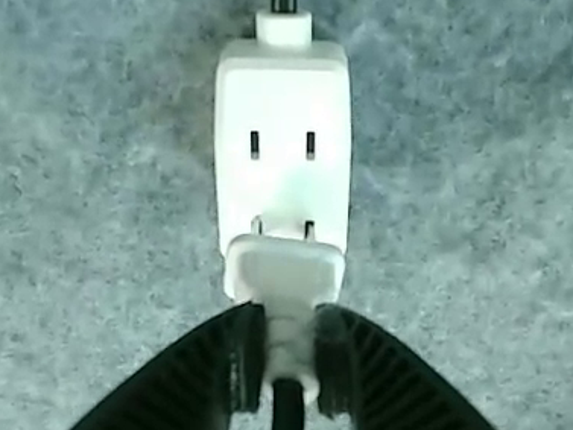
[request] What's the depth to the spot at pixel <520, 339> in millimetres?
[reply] 163 mm
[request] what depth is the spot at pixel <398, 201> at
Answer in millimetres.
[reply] 148 mm
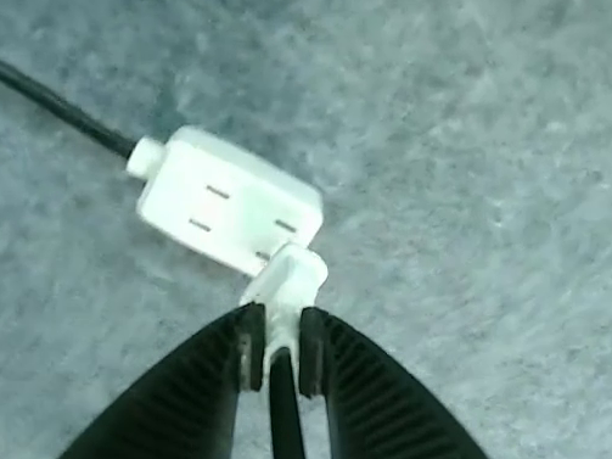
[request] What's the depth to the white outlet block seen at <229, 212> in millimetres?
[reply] 156 mm
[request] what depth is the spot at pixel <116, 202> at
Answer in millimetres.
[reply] 177 mm
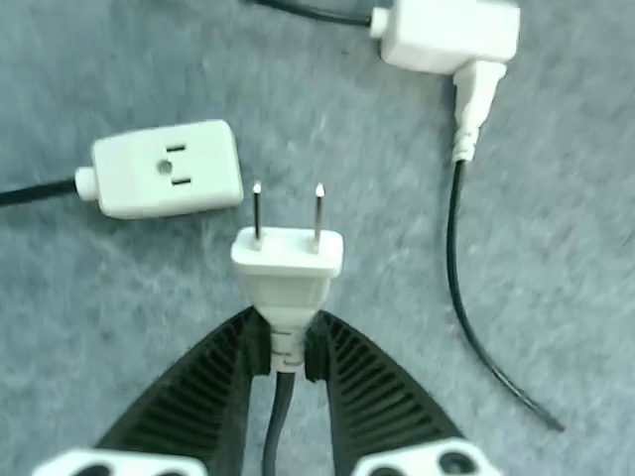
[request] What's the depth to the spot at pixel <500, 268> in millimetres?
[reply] 191 mm
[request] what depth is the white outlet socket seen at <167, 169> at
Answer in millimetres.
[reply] 155 mm
